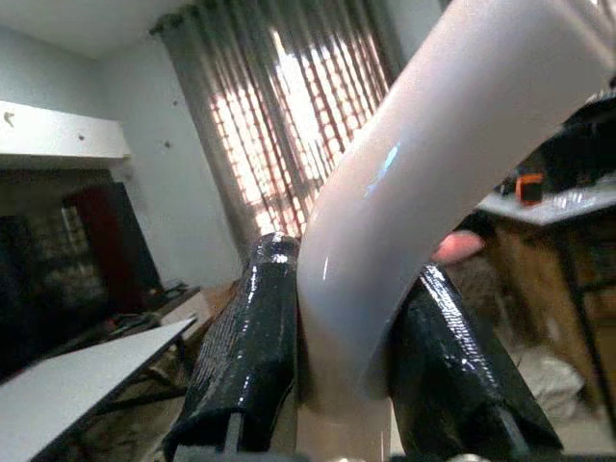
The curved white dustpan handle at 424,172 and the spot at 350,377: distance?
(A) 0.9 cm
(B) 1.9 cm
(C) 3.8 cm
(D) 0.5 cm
(C) 3.8 cm
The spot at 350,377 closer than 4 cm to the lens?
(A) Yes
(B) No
(B) No
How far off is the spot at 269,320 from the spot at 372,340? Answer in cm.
1.9 cm
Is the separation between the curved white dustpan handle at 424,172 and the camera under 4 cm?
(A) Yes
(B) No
(B) No
